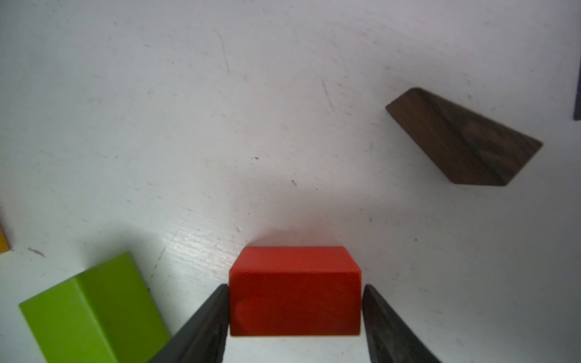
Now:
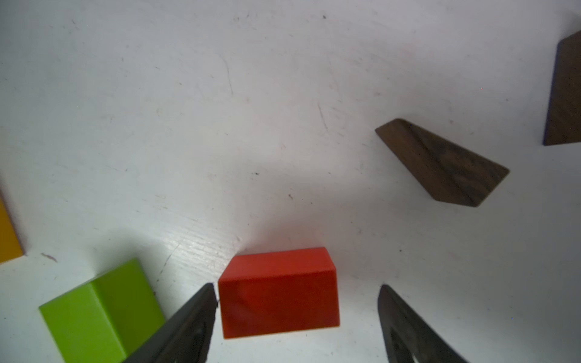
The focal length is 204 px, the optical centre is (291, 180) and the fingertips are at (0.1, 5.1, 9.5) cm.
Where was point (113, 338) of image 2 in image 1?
[101, 338]
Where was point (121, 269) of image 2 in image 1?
[111, 262]
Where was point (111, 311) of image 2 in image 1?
[99, 308]
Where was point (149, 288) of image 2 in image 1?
[142, 284]
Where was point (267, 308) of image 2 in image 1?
[279, 307]
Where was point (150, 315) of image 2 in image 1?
[144, 313]
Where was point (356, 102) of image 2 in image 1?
[364, 77]
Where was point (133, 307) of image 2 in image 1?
[124, 304]
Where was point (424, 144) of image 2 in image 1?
[443, 115]
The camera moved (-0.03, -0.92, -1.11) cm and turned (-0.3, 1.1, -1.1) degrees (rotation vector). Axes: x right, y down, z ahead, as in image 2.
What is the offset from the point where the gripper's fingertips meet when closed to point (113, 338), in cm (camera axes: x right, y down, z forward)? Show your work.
In image 1: (101, 338)
Lens distortion: small
Corrected for the turn = (101, 338) rotated by (0.3, -1.1, 1.1) degrees = (91, 335)
Shift in x = 91 − 113 = -22 px
Pixels from centre = 91 − 291 = -200 px
Depth = (focal length × move right − pixels from centre × move ahead) / shift = (204 × (-0.03) − (-200) × (-1.11)) / (-22) = (-6.12 − 222) / (-22) = -228.12 / (-22) = 10.4 cm
Right of the camera ≈ -9.1 cm
Down from the camera ≈ 7.5 cm
Offset = (right, down, depth) − fingertips = (-9.1, 7.5, 10.4) − (0.1, 5.1, 9.5) = (-9.2, 2.4, 0.9) cm
Would the fingertips close on that exact spot? no
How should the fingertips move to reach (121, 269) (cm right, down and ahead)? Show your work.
In image 1: (111, 262)
Lens distortion: small
Corrected for the turn = (111, 262) rotated by (0.3, -1.1, 1.1) degrees = (103, 259)
Shift in x = 103 − 121 = -18 px
Pixels from centre = 103 − 291 = -188 px
Depth = (focal length × move right − pixels from centre × move ahead) / shift = (204 × (-0.03) − (-188) × (-1.11)) / (-18) = (-6.12 − 208.68) / (-18) = -214.8 / (-18) = 11.9 cm
Right of the camera ≈ -10.0 cm
Down from the camera ≈ 4.9 cm
Offset = (right, down, depth) − fingertips = (-10.0, 4.9, 11.9) − (0.1, 5.1, 9.5) = (-10.1, -0.2, 2.4) cm
Would the fingertips close on that exact spot? no
